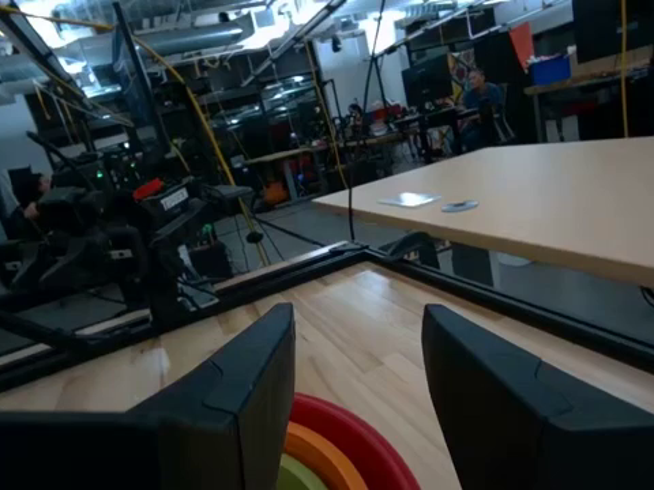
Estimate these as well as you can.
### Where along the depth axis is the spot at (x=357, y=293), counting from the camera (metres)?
0.68 metres

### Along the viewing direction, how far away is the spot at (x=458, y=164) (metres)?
1.43 metres

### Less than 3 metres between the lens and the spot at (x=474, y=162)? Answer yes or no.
yes

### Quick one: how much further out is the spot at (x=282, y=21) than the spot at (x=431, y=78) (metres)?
1.07 metres

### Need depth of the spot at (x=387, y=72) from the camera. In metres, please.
5.51 metres

